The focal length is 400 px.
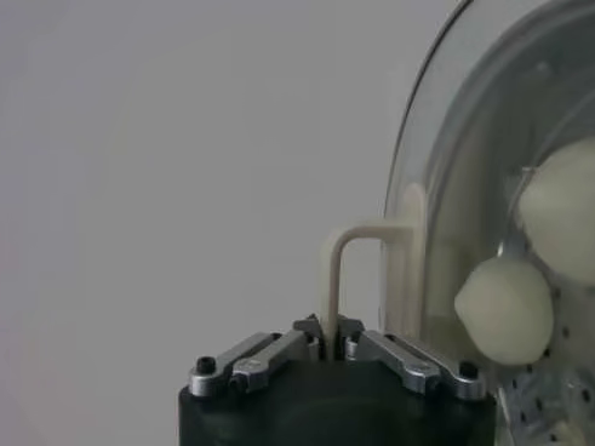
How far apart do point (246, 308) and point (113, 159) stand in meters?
0.233

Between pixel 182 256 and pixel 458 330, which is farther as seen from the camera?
pixel 182 256

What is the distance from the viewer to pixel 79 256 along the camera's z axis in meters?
0.483

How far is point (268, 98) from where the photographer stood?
44.8cm

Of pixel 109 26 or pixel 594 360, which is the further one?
pixel 109 26

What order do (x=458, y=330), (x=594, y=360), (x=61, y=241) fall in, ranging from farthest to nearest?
1. (x=61, y=241)
2. (x=458, y=330)
3. (x=594, y=360)

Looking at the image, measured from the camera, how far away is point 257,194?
46.5 cm

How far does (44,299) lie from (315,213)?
34.6cm

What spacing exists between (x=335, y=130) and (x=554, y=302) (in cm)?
28.5

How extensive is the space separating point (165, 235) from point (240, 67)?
0.693 ft

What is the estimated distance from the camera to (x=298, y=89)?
1.461 ft

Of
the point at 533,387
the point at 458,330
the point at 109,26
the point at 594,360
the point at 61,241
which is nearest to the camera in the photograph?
the point at 594,360

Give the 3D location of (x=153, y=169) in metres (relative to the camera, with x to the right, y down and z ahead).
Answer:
(-0.167, -0.063, 0.467)

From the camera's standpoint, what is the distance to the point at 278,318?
48.3cm

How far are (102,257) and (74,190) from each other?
0.084m

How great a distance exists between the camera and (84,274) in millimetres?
485

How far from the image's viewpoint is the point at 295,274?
0.476 m

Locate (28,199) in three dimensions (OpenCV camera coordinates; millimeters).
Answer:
(-315, -28, 474)

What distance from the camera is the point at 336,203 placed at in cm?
46.4

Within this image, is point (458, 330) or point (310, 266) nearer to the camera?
point (458, 330)

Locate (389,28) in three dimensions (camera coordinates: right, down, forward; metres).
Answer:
(0.102, -0.215, 0.436)

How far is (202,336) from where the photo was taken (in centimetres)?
48.7

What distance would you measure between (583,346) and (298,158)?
322 mm
